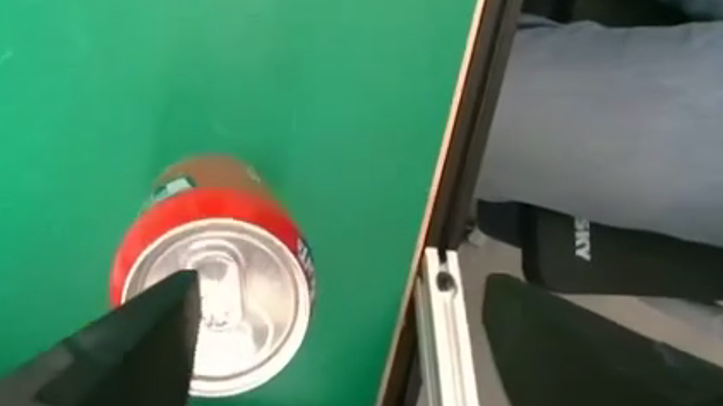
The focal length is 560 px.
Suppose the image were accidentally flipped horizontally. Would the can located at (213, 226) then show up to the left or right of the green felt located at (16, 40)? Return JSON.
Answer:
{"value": "left"}
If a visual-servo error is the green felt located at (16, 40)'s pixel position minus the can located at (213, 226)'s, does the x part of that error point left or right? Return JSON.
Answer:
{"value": "left"}
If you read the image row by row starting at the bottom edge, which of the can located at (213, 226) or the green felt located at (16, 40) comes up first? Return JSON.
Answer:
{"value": "the can"}
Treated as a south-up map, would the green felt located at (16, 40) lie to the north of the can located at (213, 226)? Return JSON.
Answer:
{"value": "no"}
